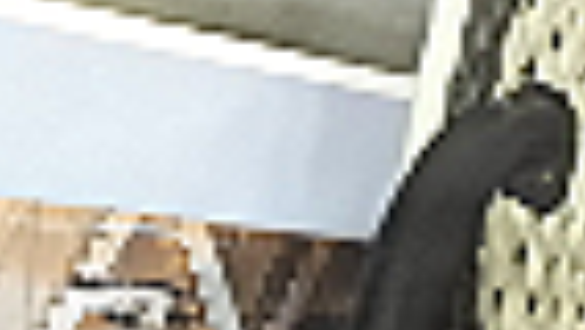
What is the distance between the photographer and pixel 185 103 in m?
0.21

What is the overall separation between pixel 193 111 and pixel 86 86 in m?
0.03

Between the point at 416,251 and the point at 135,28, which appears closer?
the point at 416,251

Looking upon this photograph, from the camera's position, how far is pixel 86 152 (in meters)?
0.20

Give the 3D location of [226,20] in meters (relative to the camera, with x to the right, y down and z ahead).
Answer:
(-0.023, -0.051, 0.265)

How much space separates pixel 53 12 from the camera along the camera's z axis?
7.87 inches

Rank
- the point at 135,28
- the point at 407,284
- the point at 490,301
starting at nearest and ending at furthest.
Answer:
the point at 407,284
the point at 490,301
the point at 135,28

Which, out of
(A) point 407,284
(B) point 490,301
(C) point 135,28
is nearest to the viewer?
(A) point 407,284

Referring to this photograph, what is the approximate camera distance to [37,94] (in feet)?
0.63

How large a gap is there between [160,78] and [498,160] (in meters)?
0.11

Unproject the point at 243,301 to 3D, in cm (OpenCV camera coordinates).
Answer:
(-1.5, 4.0, 20.9)

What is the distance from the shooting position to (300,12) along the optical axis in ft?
0.81

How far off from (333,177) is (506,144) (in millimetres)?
94

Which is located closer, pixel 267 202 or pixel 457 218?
pixel 457 218

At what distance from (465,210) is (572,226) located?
11.9 cm

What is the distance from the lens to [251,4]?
0.25 meters

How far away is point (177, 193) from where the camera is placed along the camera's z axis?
203mm

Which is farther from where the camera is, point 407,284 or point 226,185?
point 226,185

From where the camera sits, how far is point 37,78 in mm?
194

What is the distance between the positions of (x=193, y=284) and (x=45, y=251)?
41mm

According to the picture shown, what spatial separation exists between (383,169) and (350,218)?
0.02m

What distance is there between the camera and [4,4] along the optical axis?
195 millimetres

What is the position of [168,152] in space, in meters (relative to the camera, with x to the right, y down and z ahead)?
(-0.035, -0.003, 0.204)
